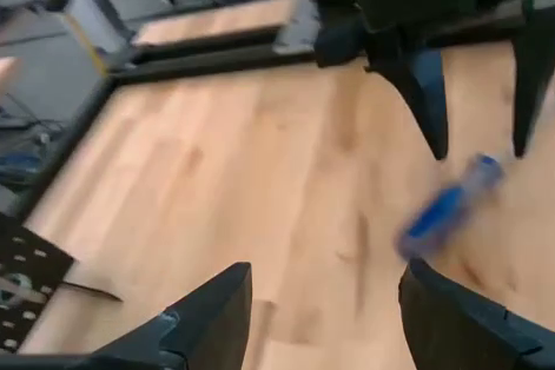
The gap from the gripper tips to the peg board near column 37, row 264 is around 33.5 centimeters.
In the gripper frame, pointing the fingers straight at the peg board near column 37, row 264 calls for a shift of 24.2 centimeters left and 10.2 centimeters down.
